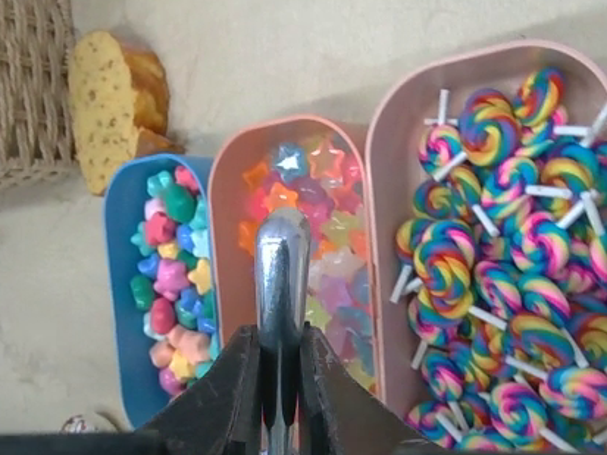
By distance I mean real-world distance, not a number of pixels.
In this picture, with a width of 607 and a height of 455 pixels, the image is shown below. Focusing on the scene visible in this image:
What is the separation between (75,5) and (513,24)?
34.9 cm

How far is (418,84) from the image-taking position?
251 millimetres

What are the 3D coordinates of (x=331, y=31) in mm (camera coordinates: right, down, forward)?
(15, -105, 319)

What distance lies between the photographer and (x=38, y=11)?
17.26 inches

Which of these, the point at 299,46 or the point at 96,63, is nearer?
the point at 299,46

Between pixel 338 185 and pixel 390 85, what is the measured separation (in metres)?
0.056

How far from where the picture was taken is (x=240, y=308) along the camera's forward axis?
0.322 m

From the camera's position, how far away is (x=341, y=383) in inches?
4.03

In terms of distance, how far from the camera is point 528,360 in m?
0.233

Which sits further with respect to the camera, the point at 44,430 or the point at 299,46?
the point at 44,430

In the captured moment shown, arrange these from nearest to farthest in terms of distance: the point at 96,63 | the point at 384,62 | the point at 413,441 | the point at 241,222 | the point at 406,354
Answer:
the point at 413,441
the point at 406,354
the point at 384,62
the point at 241,222
the point at 96,63

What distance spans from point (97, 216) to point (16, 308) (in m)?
0.174

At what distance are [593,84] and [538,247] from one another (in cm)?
6.6

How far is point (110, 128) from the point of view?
404 mm

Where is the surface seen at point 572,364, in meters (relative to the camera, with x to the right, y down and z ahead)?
(0.102, 0.052, 0.218)

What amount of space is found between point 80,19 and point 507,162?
366 mm

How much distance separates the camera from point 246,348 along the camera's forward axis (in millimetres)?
123

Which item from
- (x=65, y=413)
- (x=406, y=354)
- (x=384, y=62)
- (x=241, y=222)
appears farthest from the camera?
(x=65, y=413)

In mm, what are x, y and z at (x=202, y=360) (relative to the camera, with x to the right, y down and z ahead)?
(-62, 82, 350)

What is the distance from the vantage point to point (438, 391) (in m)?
0.264

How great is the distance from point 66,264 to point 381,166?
13.26 inches

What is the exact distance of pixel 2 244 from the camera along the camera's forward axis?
0.563 m

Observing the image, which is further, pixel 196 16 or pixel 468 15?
pixel 196 16
